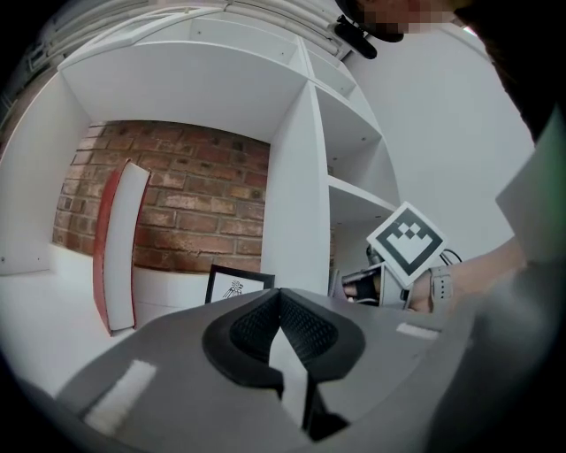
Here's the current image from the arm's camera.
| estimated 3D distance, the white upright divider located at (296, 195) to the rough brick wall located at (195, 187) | 0.332 meters |
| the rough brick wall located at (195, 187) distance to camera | 0.358 meters |
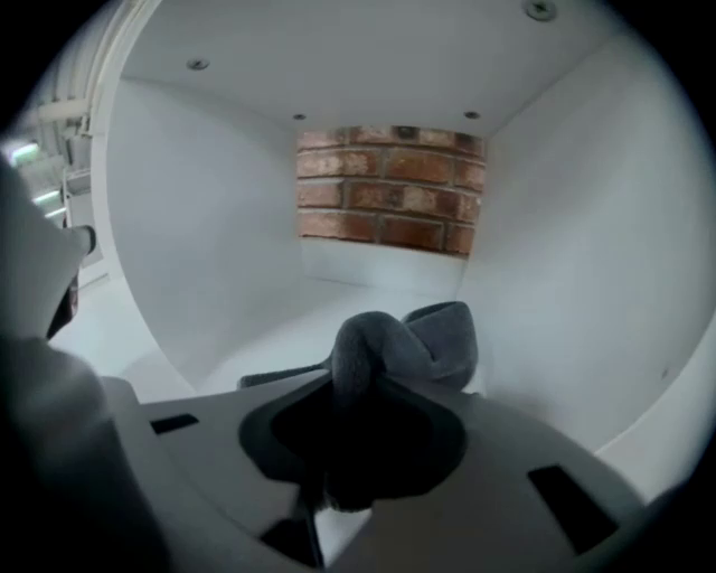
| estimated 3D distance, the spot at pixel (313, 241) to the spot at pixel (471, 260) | 0.235 meters |
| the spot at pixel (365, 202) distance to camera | 0.294 meters |
